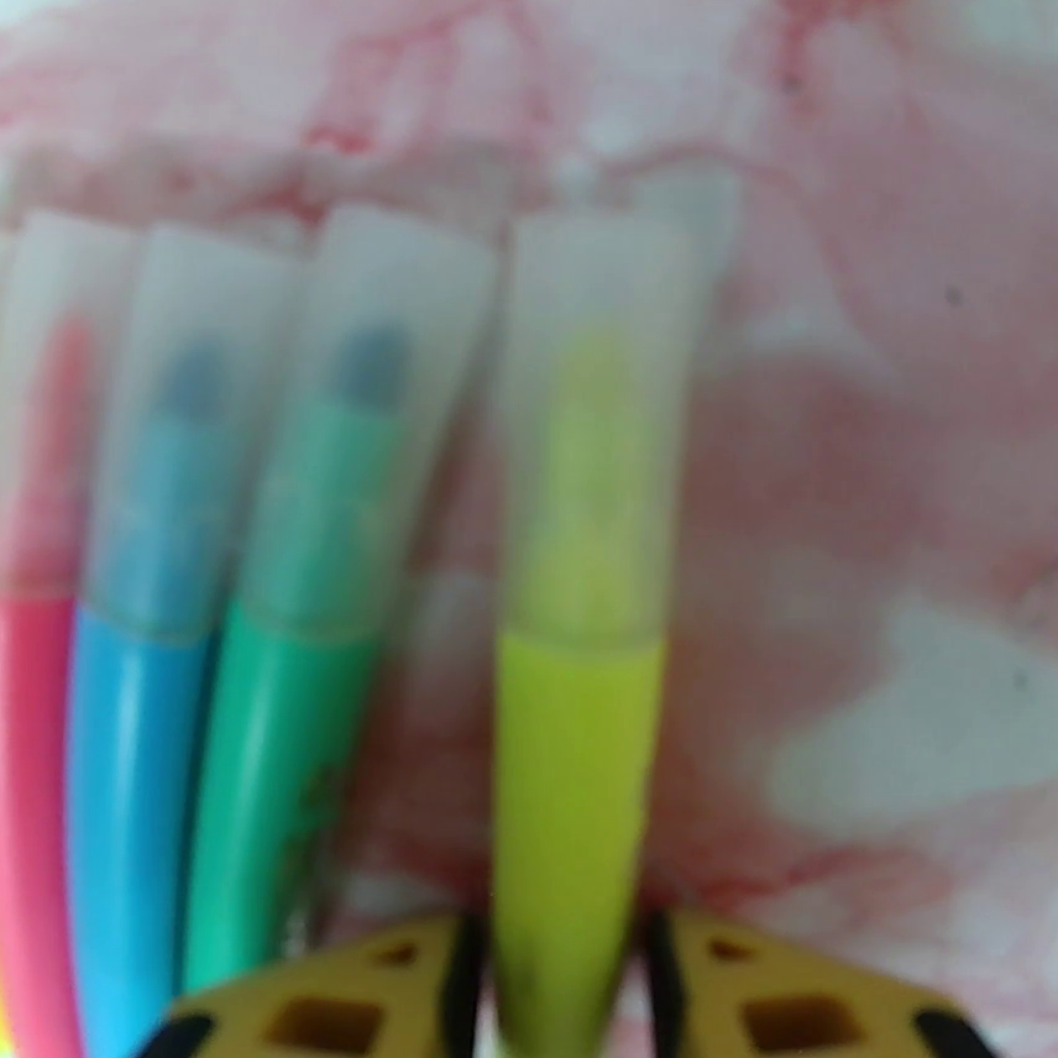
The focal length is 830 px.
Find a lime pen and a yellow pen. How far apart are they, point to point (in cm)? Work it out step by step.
Lime pen: at (397, 292), depth ≈ 7.0 cm
Yellow pen: at (606, 292), depth ≈ 7.0 cm
Difference across the image ≈ 1.8 cm
Depth difference = 7.0 − 7.0 = 0.0 cm
Total distance = √(difference across the image² + depth difference²) = √(1.8² + 0.0²) = 1.8 cm
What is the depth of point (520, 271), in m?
0.071
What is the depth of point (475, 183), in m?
0.070
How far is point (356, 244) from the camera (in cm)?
7.0
